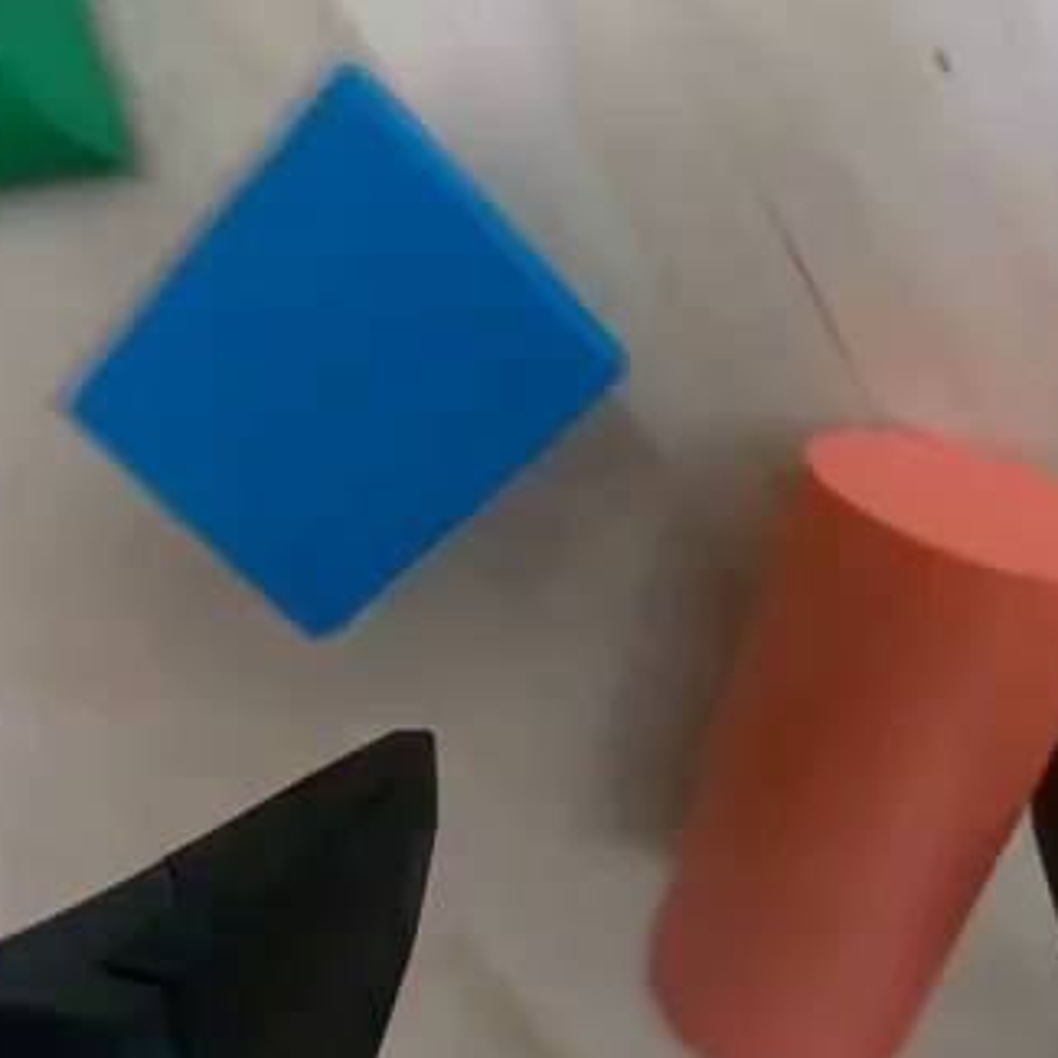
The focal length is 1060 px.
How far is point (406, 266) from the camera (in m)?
0.076
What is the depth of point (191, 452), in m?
0.083
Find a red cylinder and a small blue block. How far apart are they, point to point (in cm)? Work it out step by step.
Red cylinder: at (938, 615), depth ≈ 7.4 cm
Small blue block: at (364, 354), depth ≈ 7.8 cm
Difference across the image ≈ 4.6 cm
Depth difference = 7.8 - 7.4 = 0.4 cm
Straight-line distance = √(difference across the image² + depth difference²) = √(4.6² + 0.4²) = 4.6 cm
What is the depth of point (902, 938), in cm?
8.6
